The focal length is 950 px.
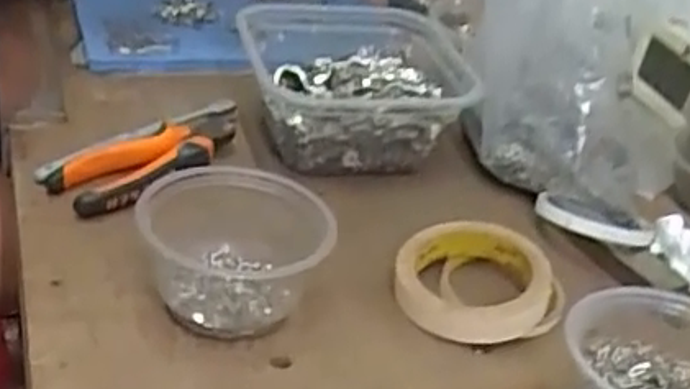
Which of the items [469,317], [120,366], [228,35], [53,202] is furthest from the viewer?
[228,35]

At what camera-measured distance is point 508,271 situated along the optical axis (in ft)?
2.123

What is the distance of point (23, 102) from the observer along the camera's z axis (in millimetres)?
710

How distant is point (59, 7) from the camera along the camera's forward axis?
34.28 inches

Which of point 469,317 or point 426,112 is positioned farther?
point 426,112

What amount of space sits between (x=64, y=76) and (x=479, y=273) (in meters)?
0.378

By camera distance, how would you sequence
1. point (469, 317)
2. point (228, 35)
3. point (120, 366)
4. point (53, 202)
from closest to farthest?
point (120, 366), point (469, 317), point (53, 202), point (228, 35)

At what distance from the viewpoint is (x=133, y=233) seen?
2.003 feet

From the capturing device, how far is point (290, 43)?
82.4 centimetres

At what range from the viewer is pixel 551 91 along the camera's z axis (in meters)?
0.754

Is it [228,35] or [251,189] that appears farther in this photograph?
[228,35]

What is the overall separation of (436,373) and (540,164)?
0.228 metres

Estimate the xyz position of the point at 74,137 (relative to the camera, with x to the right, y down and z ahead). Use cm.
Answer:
(-21.2, -4.5, 74.5)

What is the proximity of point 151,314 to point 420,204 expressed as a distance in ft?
0.770

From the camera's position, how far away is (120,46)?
0.805 metres

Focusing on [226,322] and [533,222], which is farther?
[533,222]

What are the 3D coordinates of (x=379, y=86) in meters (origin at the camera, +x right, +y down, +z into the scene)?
(0.026, -0.083, 0.733)

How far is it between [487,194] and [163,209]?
27.0 centimetres

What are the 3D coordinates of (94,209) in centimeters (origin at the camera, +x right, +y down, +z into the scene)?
(-16.7, 1.0, 63.0)

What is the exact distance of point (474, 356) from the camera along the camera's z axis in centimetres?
57.7

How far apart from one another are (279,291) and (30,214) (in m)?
0.184

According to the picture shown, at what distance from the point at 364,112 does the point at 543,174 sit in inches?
5.75

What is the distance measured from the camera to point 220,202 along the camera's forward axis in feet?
1.956
